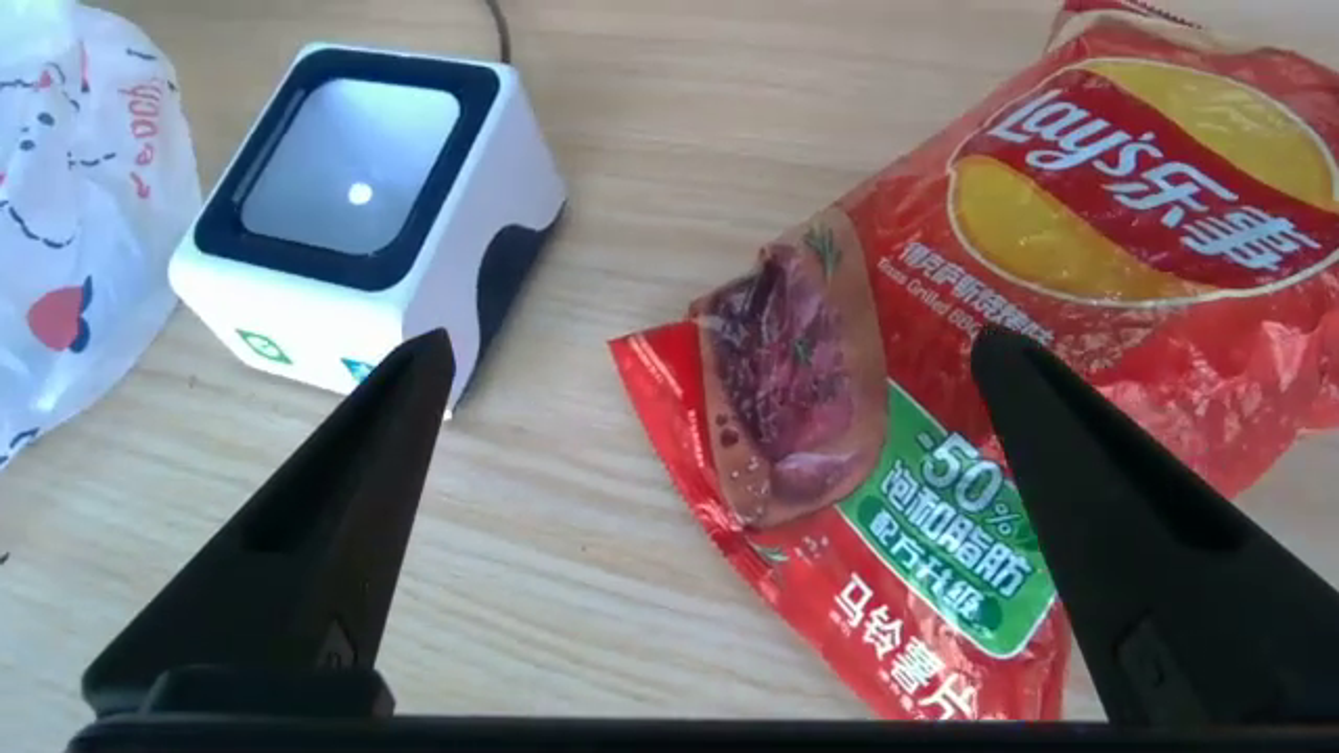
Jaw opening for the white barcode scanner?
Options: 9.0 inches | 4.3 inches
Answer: 4.3 inches
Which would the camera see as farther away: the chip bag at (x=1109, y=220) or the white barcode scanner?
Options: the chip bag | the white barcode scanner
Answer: the white barcode scanner
